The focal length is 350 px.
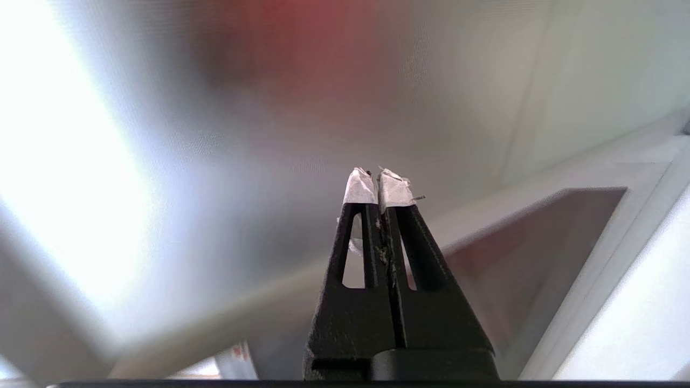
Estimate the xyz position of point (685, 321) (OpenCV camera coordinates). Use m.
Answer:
(0.447, 0.164, 0.443)

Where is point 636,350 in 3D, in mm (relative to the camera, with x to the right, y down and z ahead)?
(448, 236, 518)

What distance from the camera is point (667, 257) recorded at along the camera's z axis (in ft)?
1.52

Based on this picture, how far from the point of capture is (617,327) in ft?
1.81

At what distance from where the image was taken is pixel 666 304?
0.47 metres

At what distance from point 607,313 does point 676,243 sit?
18.3 centimetres

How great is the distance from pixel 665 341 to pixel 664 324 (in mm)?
23

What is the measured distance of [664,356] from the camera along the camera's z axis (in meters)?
0.47

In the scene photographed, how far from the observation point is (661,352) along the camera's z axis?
478 mm

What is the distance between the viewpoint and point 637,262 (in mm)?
499

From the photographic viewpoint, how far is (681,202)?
1.392ft

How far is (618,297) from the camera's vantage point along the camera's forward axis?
0.55 metres

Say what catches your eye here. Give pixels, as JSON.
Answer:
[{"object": "door", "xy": [258, 162]}]
